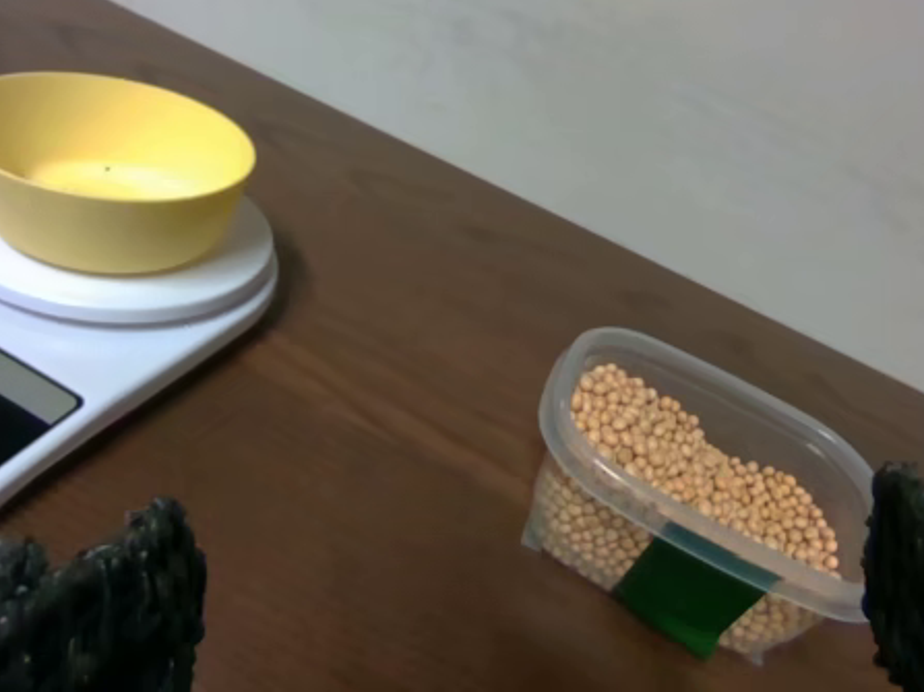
Sorting the image centre and the white digital scale @ (17, 350) by x descending, which comes first, the centre or the object? Answer: the centre
Where would you grab the pale yellow bowl @ (104, 164), its left or right side, to pull it out toward the nearest side edge of the image? Answer: left
